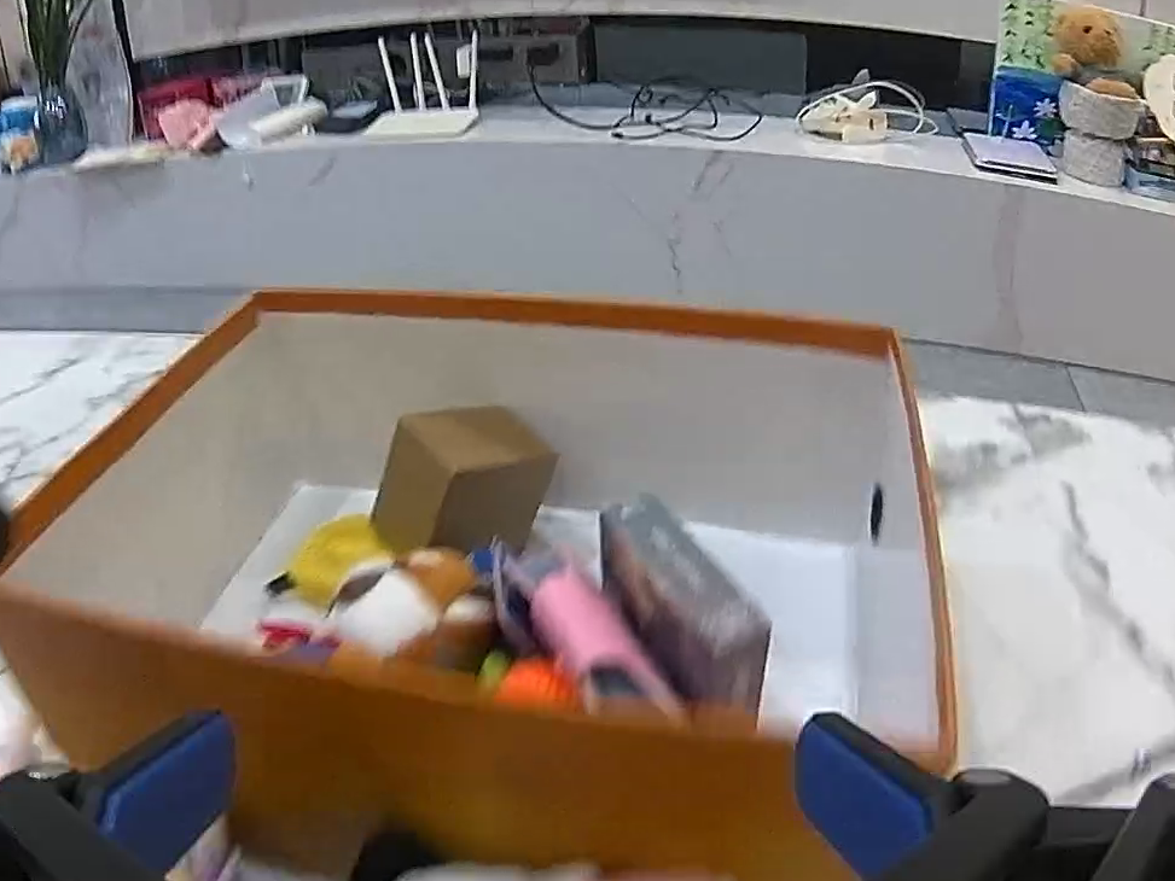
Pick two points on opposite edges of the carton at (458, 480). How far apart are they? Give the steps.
Physical span ≈ 7.7 cm
Opposite edges: (380, 485), (553, 475)
Span in the image = √((553 − 380)² + (485 − 475)²) = 173 px
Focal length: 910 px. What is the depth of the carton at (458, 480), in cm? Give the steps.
Depth = focal length × physical span / span in the image = 910 × 7.7 / 173 = 40.5 cm
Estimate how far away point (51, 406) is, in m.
0.608
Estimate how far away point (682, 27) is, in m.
1.520
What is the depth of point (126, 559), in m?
0.339
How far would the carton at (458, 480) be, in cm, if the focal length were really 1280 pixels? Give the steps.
Depth = focal length × physical span / span in the image = 1280 × 7.7 / 173 = 57.0 cm
